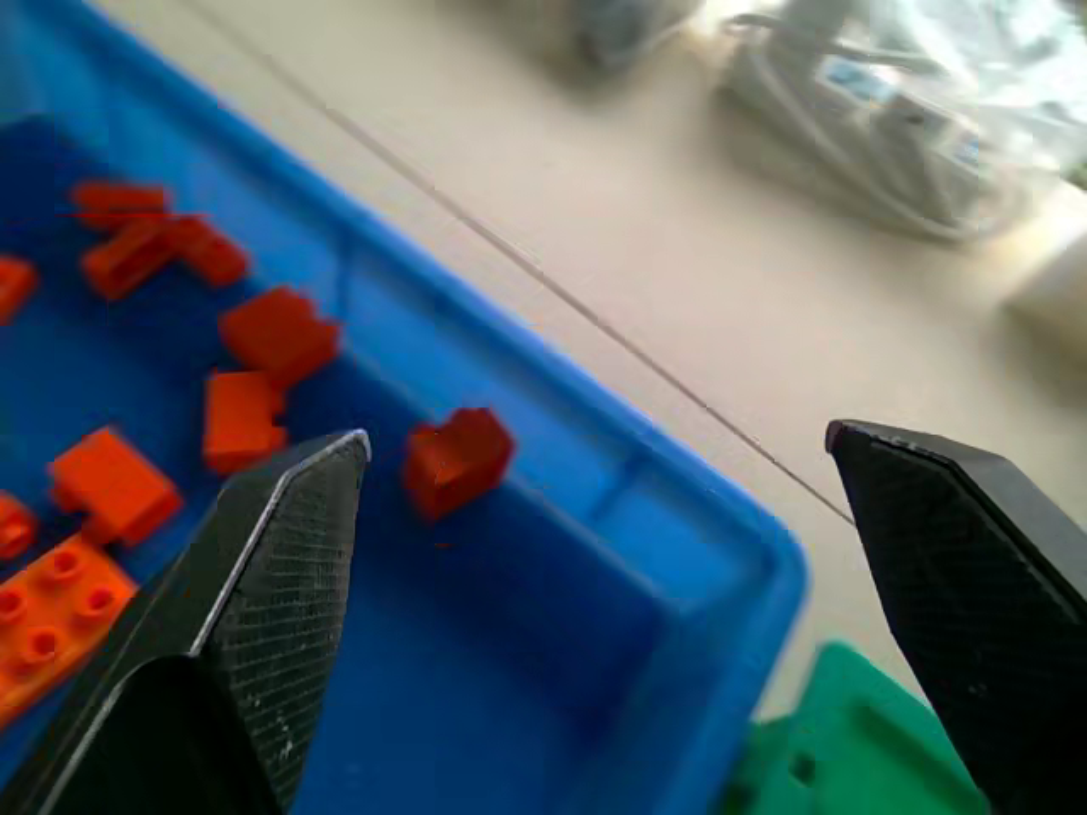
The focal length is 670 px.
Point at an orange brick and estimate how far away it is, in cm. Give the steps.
Position in the image: (104, 479)
Endpoints: (75, 446), (149, 535)
Span in the image = sqrt((149 - 75)^2 + (535 - 446)^2) = 116 px
True span: about 3.3 cm
Distance from the camera = focal length * true span / span in the image = 670 * 3.3 / 116 = 19.1 cm
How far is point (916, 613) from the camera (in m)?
0.078
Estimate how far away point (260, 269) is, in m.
0.248
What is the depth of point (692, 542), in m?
0.200
